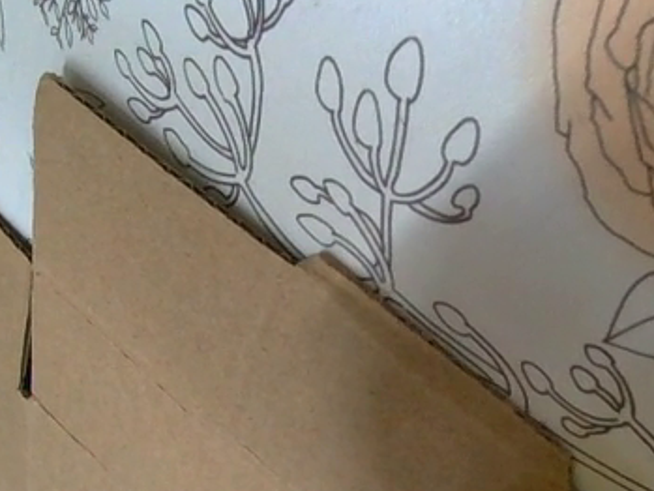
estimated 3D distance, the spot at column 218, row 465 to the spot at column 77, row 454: 0.06 metres
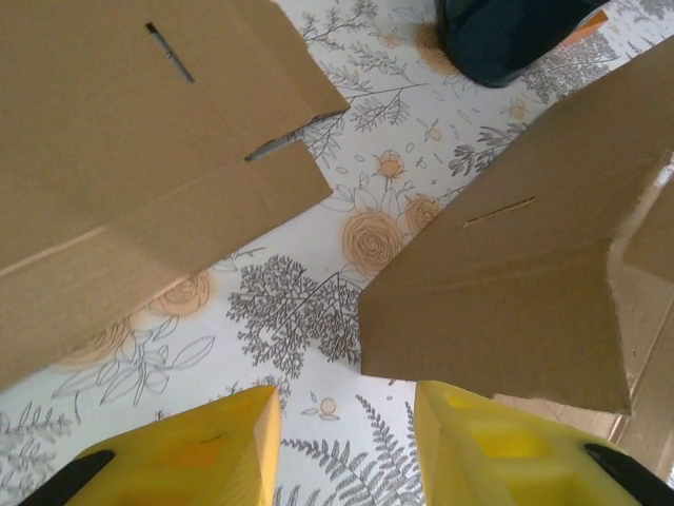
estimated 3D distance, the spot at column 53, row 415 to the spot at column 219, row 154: 0.13 metres
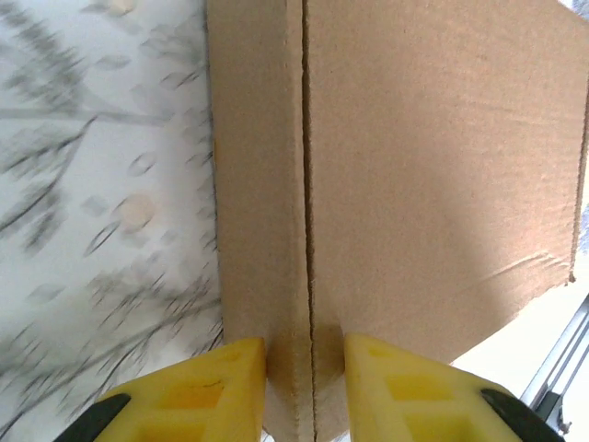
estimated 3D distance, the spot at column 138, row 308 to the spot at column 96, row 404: 0.04 metres
